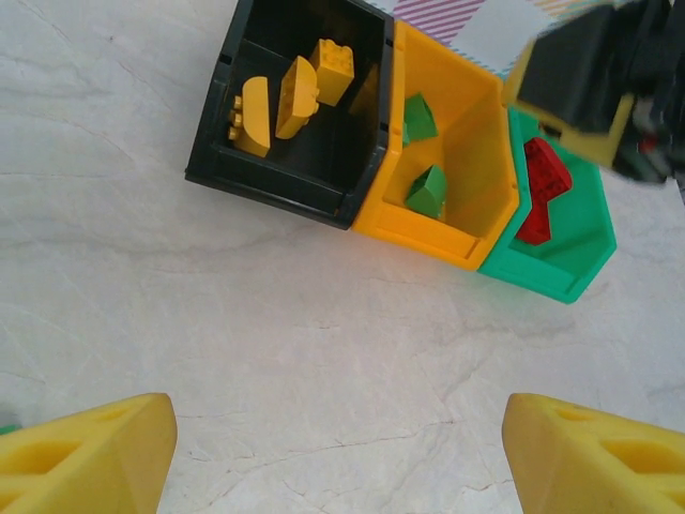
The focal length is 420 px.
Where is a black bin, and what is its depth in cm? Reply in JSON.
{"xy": [329, 155], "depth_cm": 36.1}
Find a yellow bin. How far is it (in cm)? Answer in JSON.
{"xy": [472, 150], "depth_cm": 39.0}
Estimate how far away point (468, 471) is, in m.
0.316
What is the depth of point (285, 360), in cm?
28.4
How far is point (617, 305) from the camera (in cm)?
48.0
